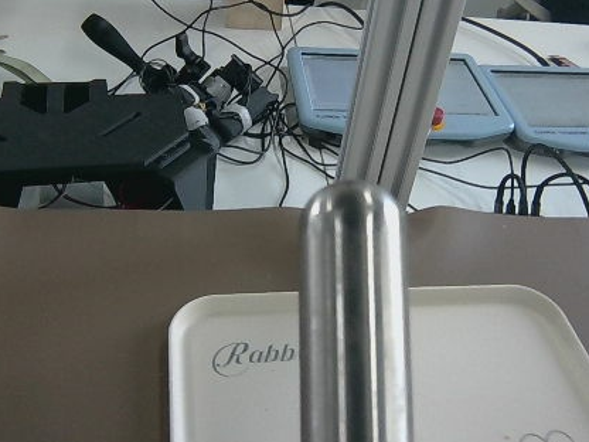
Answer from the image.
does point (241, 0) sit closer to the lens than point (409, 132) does No
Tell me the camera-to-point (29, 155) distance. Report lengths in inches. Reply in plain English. About 22.8 inches.
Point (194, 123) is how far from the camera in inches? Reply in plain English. Its depth is about 28.0 inches.
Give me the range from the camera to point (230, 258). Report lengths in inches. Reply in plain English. It's roughly 21.2 inches from the lens.
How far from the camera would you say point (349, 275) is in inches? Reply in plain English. 4.1 inches.
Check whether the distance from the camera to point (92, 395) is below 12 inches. No
